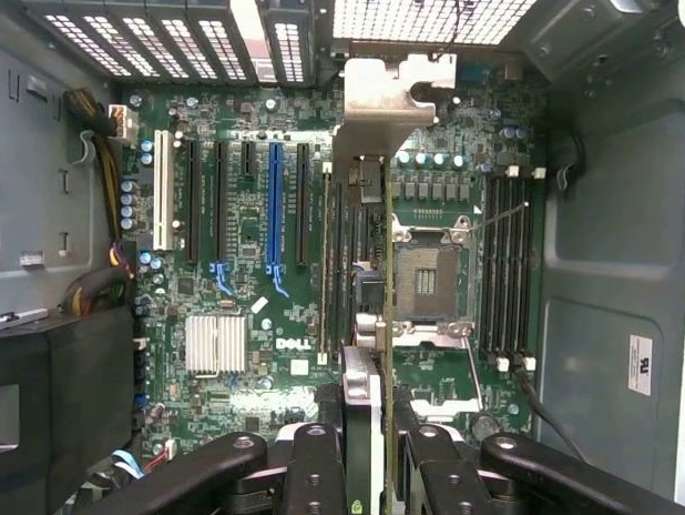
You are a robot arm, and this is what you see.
- pixel [179, 34] distance to camera (centimetres): 24.7
- range delta pixel [305, 152] minus pixel [418, 17] (centimetres): 6.0
- pixel [333, 88] camera depth (centimetres): 32.9
- depth of pixel [164, 375] (centimetres): 32.9
- nearest to cam (pixel [627, 144]|pixel [468, 431]): pixel [627, 144]
